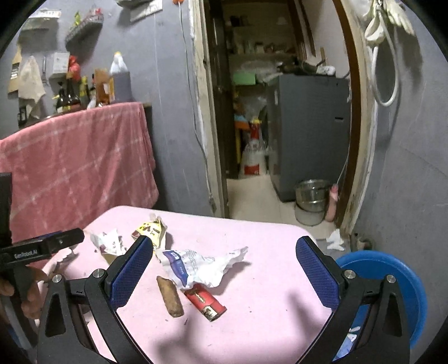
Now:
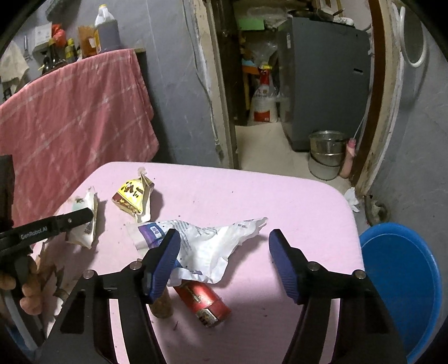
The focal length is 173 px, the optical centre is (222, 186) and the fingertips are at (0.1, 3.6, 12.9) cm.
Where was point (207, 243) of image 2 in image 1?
[208, 266]
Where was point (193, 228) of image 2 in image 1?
[199, 255]
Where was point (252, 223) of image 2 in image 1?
[238, 250]
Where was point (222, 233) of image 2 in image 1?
[218, 260]
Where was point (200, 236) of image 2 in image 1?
[204, 261]
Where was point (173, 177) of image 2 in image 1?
[180, 223]
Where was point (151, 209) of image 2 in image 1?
[166, 244]
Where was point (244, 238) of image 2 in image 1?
[233, 260]
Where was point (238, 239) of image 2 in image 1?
[229, 261]
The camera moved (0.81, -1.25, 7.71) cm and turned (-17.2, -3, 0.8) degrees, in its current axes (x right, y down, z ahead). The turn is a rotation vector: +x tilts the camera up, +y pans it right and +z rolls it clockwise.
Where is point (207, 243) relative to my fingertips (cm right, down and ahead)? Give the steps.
Same point in image 1: (208, 266)
Lens distortion: too large to triangulate
Depth ≈ 12.7 cm
Right of the camera = (x - centre x) · depth / focal length = (207 - 222) · 12.7 / 173 = -1.1 cm
Down from the camera = (y - centre y) · depth / focal length = (243 - 186) · 12.7 / 173 = 4.2 cm
Offset = (right, down, depth) - fingertips = (-1.1, 4.2, 12.7) - (0.1, 3.6, 12.9) = (-1.2, 0.6, -0.2) cm
Would the fingertips close on that exact spot? yes
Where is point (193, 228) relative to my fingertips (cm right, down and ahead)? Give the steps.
Same point in image 1: (199, 255)
Lens distortion: too large to triangulate
Depth ≈ 13.7 cm
Right of the camera = (x - centre x) · depth / focal length = (193 - 222) · 13.7 / 173 = -2.3 cm
Down from the camera = (y - centre y) · depth / focal length = (228 - 186) · 13.7 / 173 = 3.3 cm
Offset = (right, down, depth) - fingertips = (-2.3, 3.3, 13.7) - (0.1, 3.6, 12.9) = (-2.4, -0.3, 0.8) cm
Would the fingertips close on that exact spot? maybe
